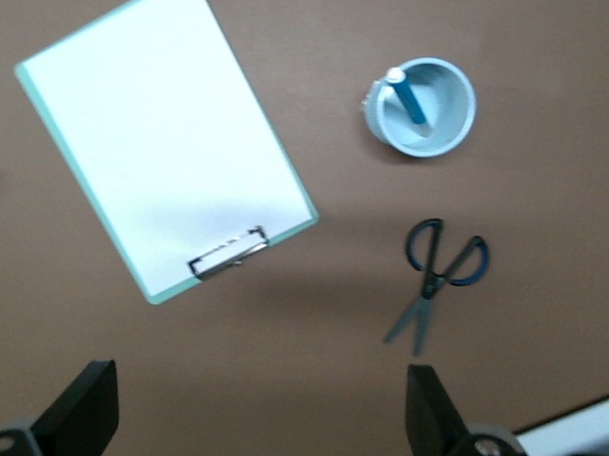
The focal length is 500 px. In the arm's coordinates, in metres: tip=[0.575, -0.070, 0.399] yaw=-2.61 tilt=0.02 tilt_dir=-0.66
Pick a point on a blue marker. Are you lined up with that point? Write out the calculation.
Blue marker: at (395, 79)
Spot straight below the gripper: (288, 215)
Error right in the image ≈ 0.099 m
Error up in the image ≈ 0.134 m
Image right, in the arm's axes = (cos(yaw), sin(yaw)) = (cos(-2.61), sin(-2.61)) = (-0.862, -0.507)
Image up, in the arm's axes = (-sin(yaw), cos(yaw)) = (0.507, -0.862)
Move = error right × image right + error up × image up = 0.099 × (-0.862, -0.507) + 0.134 × (0.507, -0.862) = (-0.017, -0.166) m
Goal = tip + move = (0.575, -0.070) + (-0.017, -0.166) = (0.558, -0.236) m
Distance to move = √((-0.017)² + (-0.166)²) = 0.167 m
Lined up (within 0.02 m)? 0.167 ≥ 0.02, so no
